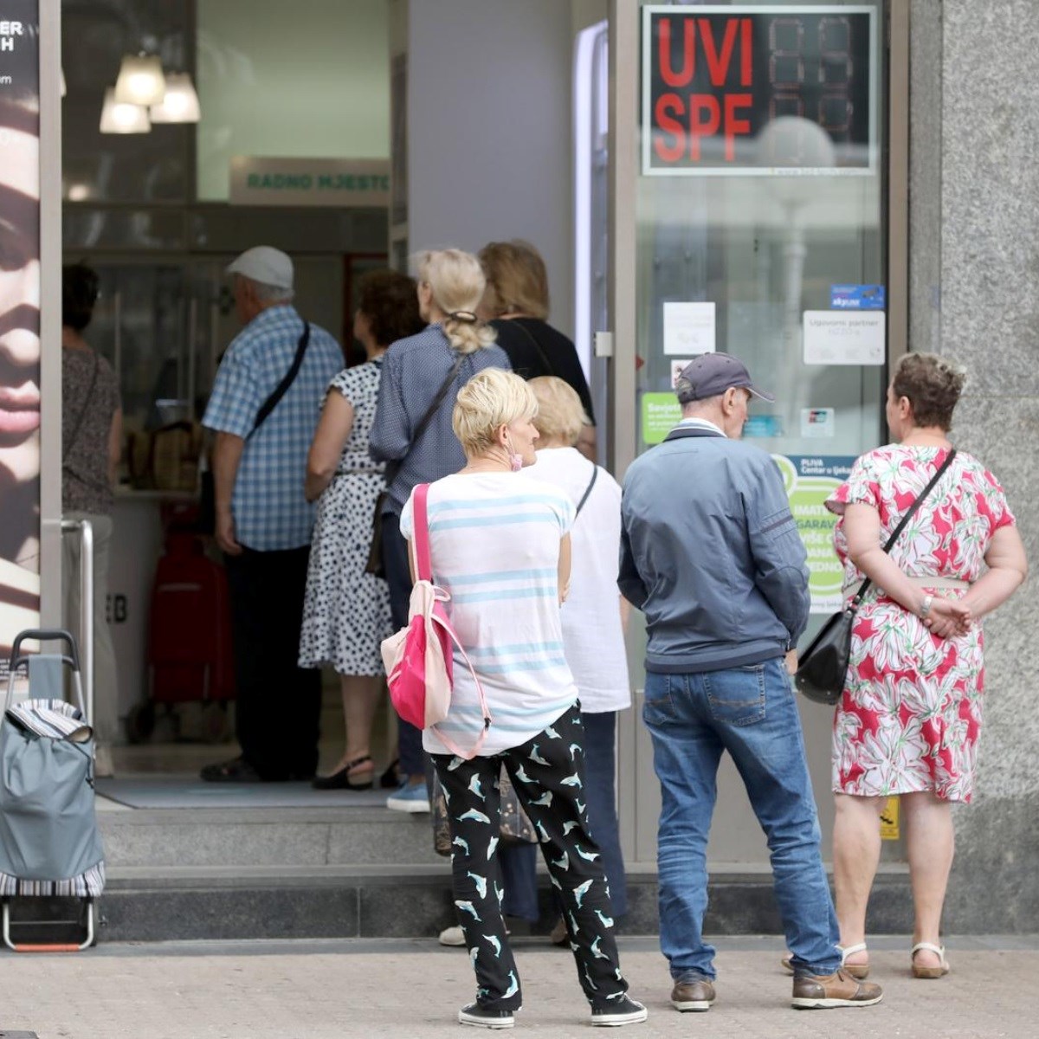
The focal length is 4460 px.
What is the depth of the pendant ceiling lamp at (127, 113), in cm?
2751.6
